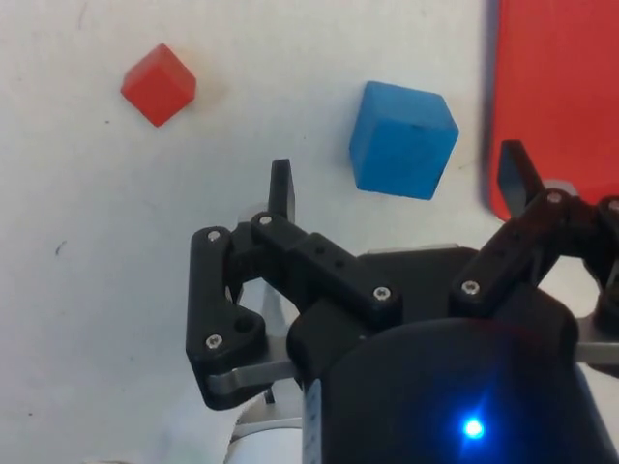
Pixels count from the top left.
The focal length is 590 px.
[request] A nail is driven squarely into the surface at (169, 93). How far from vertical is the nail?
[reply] 3°
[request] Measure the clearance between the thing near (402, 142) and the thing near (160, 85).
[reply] 0.098 m
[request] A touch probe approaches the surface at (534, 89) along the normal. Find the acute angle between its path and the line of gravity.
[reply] 1°
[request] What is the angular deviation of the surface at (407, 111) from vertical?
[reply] 0°
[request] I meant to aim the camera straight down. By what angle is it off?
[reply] 38°
